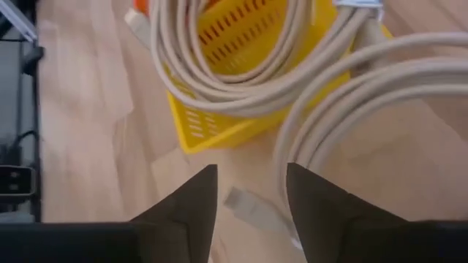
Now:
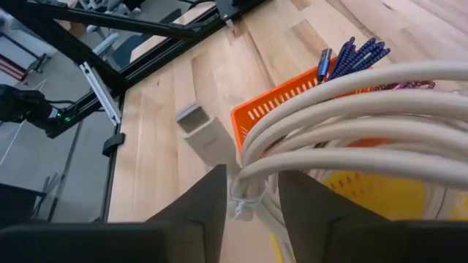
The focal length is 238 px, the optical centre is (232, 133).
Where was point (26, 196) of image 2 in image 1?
out of view
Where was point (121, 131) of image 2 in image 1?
[39, 46]
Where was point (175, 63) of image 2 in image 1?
out of view
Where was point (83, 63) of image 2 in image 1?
out of view
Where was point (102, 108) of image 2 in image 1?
[14, 28]
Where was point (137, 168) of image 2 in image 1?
[60, 76]
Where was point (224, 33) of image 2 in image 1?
out of view
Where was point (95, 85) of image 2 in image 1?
out of view
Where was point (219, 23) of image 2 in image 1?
out of view
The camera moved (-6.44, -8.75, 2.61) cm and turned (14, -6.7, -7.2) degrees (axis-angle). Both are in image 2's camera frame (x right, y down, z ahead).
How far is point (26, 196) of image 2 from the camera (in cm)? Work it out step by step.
In image 1: out of view, so can't triangulate
Estimated depth ≈ 211.0 cm
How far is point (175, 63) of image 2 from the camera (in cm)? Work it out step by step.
In image 1: out of view, so can't triangulate
Estimated depth ≈ 53.9 cm
